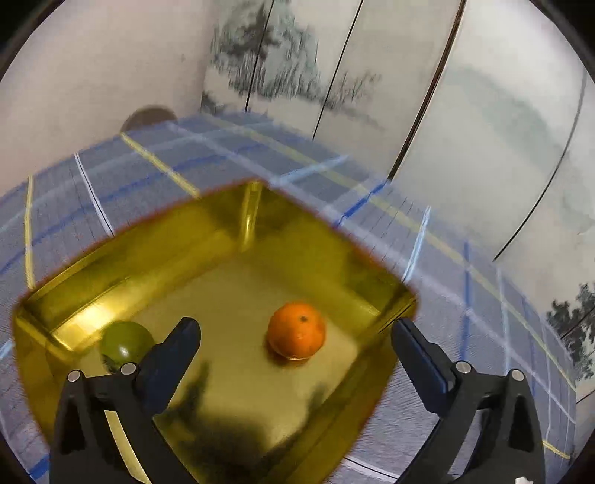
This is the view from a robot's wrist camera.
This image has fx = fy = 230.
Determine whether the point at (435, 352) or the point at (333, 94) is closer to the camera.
point at (435, 352)
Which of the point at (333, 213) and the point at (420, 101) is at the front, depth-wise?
point at (333, 213)
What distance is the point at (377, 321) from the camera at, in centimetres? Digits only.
18.1
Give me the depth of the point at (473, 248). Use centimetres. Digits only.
35.6
